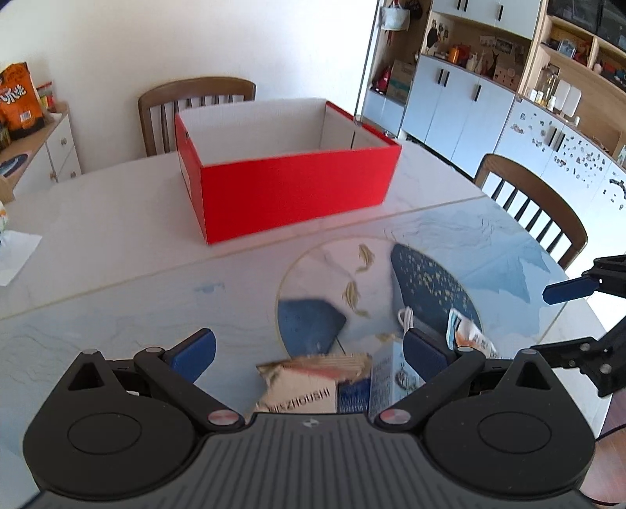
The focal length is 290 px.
Operator: What is the depth value of the chair at (195, 87)?
Robot: 895 millimetres.
Operator: The surface at (105, 330) is how far from the bench at (117, 234)?
Robot: 150 millimetres.
Operator: Along the viewing direction, how far away is the open box at (289, 195)?
Robot: 347 millimetres.
